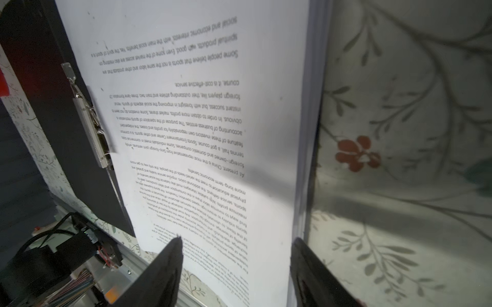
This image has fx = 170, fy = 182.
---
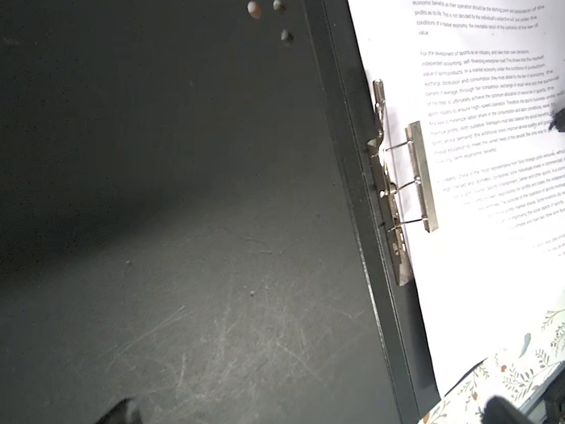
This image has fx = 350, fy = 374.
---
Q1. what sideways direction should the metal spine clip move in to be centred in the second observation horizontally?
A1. left

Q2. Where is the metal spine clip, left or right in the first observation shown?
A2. left

